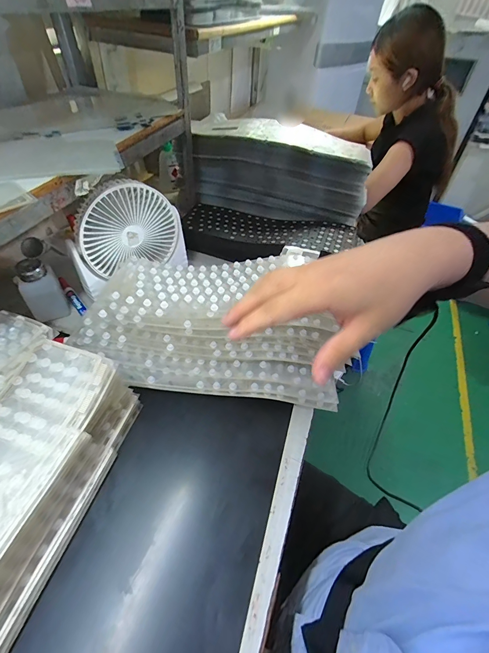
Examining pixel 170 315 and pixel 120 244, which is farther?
pixel 120 244

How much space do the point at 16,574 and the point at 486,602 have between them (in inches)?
14.80

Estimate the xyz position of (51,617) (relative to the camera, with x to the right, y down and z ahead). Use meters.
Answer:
(-0.181, 0.273, 0.297)

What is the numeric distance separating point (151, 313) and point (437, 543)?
1.306 feet

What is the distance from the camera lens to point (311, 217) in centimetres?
78.0

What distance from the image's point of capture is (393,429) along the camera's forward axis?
4.248 ft

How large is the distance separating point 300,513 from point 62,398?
46.5 centimetres

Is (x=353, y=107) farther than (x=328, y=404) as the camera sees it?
Yes

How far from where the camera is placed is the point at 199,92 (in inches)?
46.68

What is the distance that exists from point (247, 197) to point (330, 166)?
208 mm

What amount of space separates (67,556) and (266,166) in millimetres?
760

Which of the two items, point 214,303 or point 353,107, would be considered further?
point 353,107

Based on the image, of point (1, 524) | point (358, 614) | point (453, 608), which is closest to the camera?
point (453, 608)

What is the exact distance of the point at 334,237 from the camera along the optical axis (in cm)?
64.7

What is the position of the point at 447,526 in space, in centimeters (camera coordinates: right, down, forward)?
(16.3, 16.1, 25.5)

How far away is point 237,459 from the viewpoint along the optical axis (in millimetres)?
416

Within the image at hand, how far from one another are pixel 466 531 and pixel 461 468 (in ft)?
4.38

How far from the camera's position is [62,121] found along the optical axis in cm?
65.7

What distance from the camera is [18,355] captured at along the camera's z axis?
0.39 metres

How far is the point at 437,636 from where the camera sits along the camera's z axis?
0.653 feet

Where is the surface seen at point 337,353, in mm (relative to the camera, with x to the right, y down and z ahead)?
(70, 20, 239)

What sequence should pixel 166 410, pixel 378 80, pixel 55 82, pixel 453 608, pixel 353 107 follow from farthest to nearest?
pixel 353 107, pixel 378 80, pixel 55 82, pixel 166 410, pixel 453 608

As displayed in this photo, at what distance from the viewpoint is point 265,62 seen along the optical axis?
1461mm
